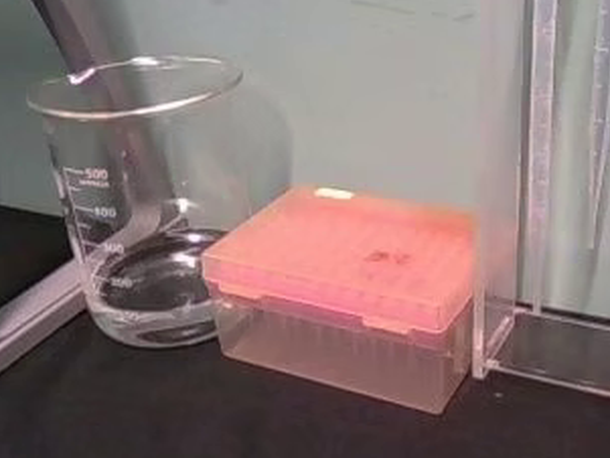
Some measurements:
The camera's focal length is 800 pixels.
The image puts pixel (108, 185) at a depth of 13.8 inches.
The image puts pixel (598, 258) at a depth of 14.2 inches.
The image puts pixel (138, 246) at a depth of 14.4 inches.
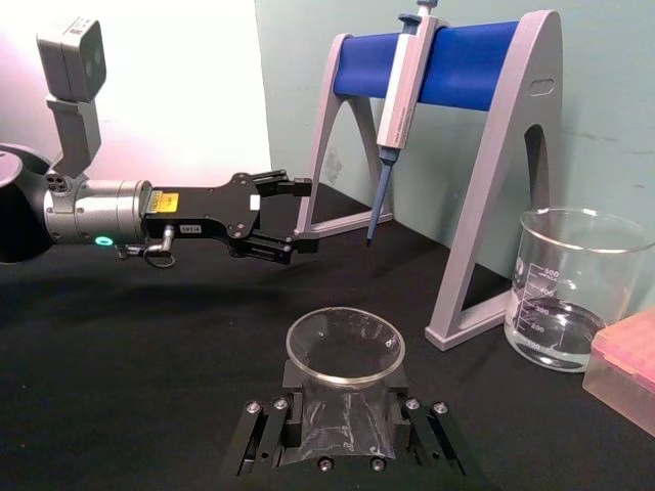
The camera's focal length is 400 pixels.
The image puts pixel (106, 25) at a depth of 32.8 inches.
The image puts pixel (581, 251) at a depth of 11.3 inches.
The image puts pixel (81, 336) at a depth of 15.7 inches.
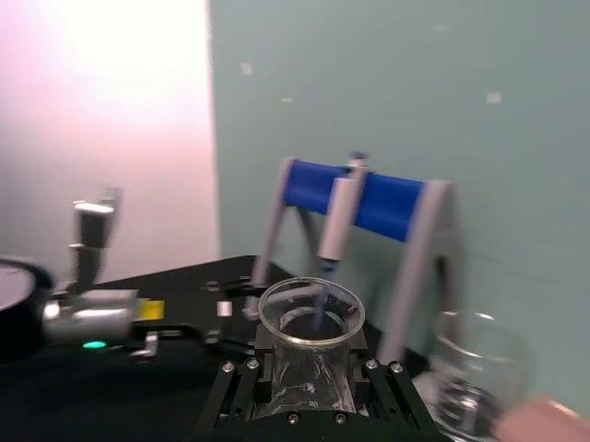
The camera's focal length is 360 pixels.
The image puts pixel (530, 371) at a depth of 16.0 inches.
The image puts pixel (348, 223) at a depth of 17.7 inches.
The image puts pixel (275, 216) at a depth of 23.4 inches.
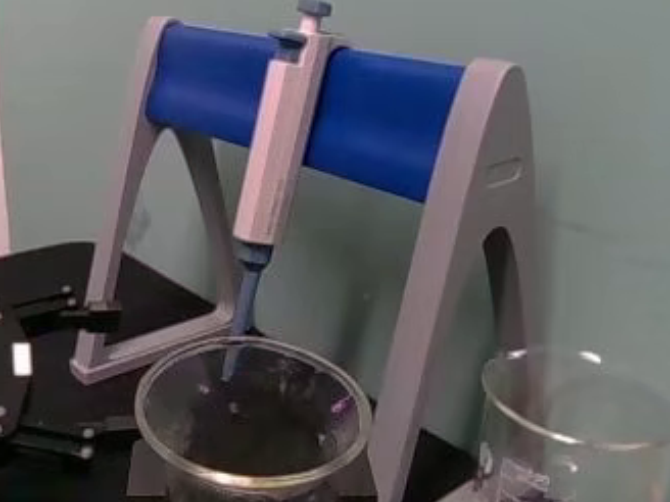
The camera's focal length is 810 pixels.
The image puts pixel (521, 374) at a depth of 17.9 inches.
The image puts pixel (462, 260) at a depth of 15.6 inches.
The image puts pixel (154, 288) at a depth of 30.4 inches.
